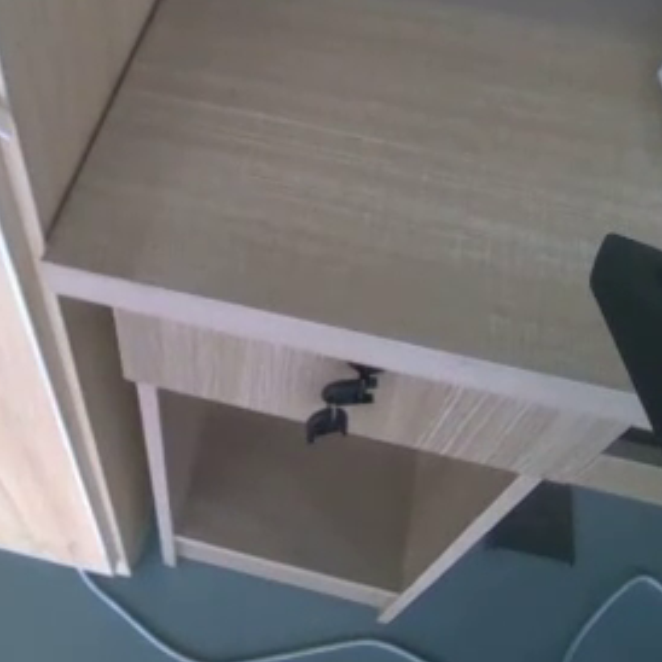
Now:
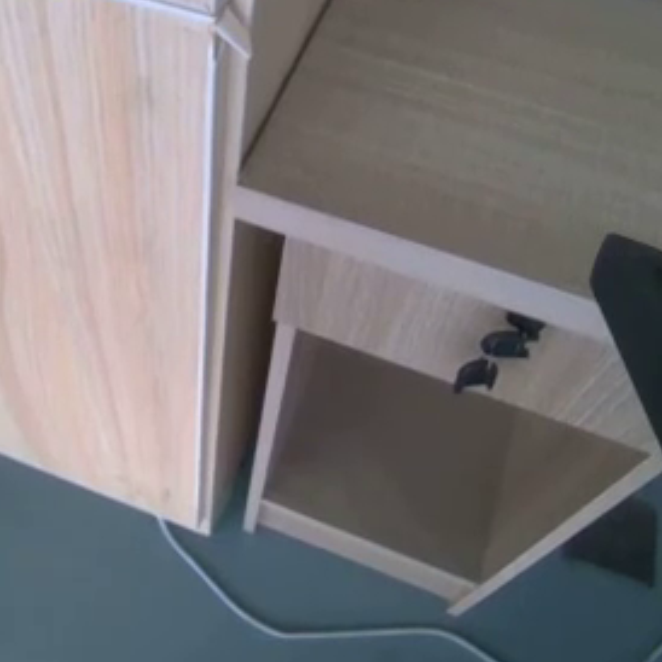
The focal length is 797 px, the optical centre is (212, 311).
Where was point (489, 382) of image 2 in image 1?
[341, 428]
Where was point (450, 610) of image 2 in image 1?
[380, 618]
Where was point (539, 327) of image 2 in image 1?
[377, 374]
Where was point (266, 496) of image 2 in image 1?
[179, 533]
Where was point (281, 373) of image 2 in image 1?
[153, 423]
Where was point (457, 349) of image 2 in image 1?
[309, 396]
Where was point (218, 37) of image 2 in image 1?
out of view
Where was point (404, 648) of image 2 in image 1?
out of view
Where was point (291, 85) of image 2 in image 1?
[99, 140]
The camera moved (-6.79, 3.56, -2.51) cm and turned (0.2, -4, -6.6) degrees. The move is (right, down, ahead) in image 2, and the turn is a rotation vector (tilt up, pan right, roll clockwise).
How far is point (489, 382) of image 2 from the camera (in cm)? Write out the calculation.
In image 1: (341, 428)
Lens distortion: small
Corrected for the turn = (341, 428) rotated by (-0.2, 4, 6.6) degrees = (384, 450)
Parallax in x = 384 − 489 = -105 px
Pixels from centre = 384 − 212 = 172 px
Depth = (focal length × move right − pixels from centre × move ahead) ÷ parallax = (797 × (-6.79) − 172 × (-2.51)) ÷ (-105) = (-5411.63 − (-431.72)) ÷ (-105) = -4979.91 ÷ (-105) = 47.4 cm
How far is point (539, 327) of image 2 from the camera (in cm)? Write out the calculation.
In image 1: (377, 374)
Lens distortion: small
Corrected for the turn = (377, 374) rotated by (-0.2, 4, 6.6) degrees = (427, 400)
Parallax in x = 427 − 539 = -112 px
Pixels from centre = 427 − 212 = 215 px
Depth = (focal length × move right − pixels from centre × move ahead) ÷ parallax = (797 × (-6.79) − 215 × (-2.51)) ÷ (-112) = (-5411.63 − (-539.65)) ÷ (-112) = -4871.98 ÷ (-112) = 43.5 cm
